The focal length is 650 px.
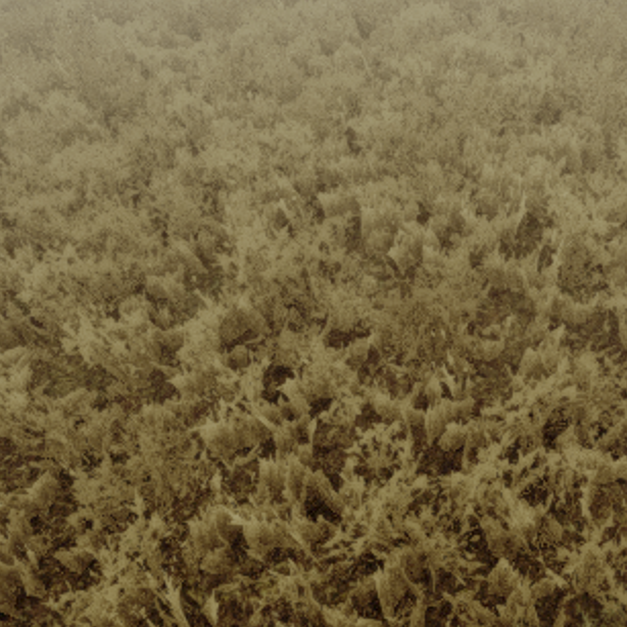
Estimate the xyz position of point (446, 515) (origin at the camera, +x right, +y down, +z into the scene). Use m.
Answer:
(0.78, 1.12, 3.81)

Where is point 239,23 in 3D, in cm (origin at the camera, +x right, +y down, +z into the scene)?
(-92, -376, 827)

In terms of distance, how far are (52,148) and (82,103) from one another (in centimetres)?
120

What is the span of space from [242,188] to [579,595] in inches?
162

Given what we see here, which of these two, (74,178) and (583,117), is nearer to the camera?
(583,117)

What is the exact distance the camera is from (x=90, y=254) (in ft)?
17.0

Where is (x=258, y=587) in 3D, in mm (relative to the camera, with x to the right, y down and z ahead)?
(-250, 1431, 3821)

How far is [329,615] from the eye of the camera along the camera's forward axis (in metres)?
3.34

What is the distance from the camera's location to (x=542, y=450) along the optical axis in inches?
140

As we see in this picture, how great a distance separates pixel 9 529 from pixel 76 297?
1.85 metres

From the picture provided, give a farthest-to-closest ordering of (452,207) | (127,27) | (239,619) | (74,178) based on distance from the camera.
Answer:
1. (127,27)
2. (74,178)
3. (452,207)
4. (239,619)

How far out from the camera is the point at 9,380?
16.6 feet

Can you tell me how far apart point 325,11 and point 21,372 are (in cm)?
572

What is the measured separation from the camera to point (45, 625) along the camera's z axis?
398 centimetres

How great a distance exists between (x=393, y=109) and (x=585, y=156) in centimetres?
181

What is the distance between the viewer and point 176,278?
17.7 feet

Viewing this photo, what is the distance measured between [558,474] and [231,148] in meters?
3.89

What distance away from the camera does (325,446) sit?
4279 millimetres

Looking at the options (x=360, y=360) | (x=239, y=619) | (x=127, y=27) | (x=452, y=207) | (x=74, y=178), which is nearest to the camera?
(x=239, y=619)

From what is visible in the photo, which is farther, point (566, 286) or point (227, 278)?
point (227, 278)

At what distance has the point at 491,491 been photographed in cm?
352

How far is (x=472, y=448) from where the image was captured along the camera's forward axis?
4031mm

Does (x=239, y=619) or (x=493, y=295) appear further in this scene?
(x=493, y=295)
